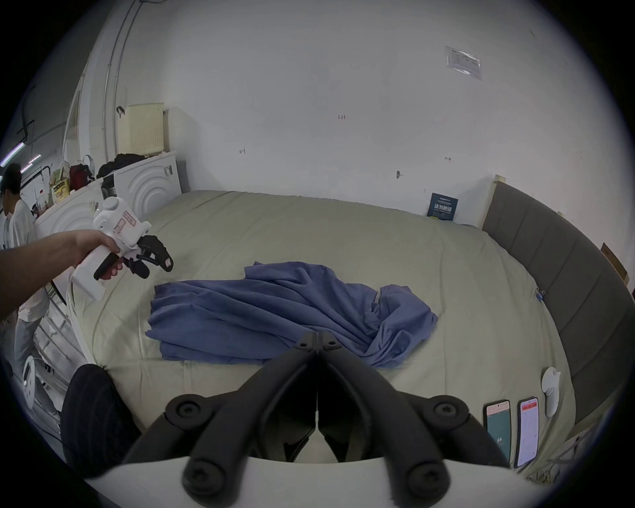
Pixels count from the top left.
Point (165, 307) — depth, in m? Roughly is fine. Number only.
0.32
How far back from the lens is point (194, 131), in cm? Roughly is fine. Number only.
104
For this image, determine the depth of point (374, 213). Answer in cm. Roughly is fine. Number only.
86
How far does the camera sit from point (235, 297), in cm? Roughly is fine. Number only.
36
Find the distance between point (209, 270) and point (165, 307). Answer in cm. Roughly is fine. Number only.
17
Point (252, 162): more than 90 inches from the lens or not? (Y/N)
N
